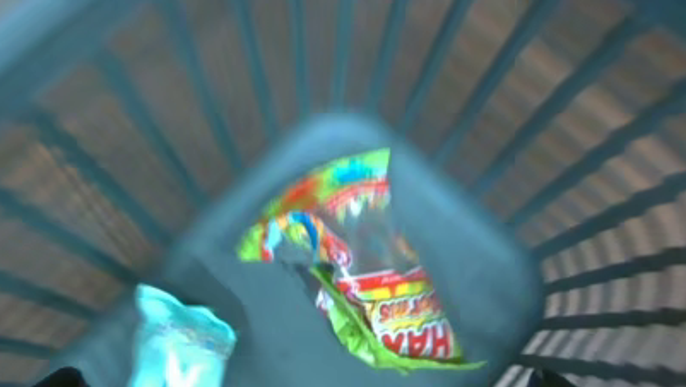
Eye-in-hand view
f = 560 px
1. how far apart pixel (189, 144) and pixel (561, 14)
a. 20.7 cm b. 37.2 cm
a. 20.7 cm
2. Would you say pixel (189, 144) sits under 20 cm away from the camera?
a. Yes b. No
b. No
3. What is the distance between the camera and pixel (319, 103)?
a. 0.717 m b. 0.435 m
b. 0.435 m
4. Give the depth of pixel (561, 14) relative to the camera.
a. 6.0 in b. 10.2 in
b. 10.2 in
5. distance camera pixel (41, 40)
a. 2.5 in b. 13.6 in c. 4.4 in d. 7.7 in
d. 7.7 in
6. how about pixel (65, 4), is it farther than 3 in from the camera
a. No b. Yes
b. Yes
